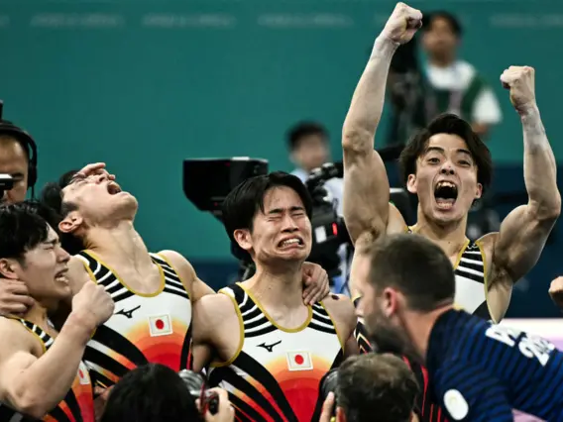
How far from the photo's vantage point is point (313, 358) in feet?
30.7

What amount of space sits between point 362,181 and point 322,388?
1.18 metres

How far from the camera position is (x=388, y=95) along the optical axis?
20.0m

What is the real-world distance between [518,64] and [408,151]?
10.6 m

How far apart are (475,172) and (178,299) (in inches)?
61.0

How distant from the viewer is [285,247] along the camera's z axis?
31.1 ft

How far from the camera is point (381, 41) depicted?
33.1 feet

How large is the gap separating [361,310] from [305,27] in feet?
45.4

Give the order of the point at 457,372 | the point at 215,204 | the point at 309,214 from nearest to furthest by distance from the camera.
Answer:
the point at 457,372 → the point at 309,214 → the point at 215,204

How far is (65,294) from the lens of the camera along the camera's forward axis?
8968 mm

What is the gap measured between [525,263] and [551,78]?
11.5 metres

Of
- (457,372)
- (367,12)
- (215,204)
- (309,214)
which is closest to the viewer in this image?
(457,372)

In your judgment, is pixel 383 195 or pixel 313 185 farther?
pixel 313 185

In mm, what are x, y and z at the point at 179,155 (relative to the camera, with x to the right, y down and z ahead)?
(-876, -483, 21358)

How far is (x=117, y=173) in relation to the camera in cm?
2112

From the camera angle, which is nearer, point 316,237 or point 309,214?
point 309,214

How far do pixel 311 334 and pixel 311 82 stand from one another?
12238 mm

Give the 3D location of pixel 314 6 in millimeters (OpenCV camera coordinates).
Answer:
(286, -1763, 21329)

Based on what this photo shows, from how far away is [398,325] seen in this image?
24.1ft

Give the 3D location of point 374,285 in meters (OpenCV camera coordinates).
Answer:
(0.28, 0.22, 7.45)

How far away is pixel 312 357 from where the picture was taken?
9344mm

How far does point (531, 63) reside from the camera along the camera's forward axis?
70.4 ft
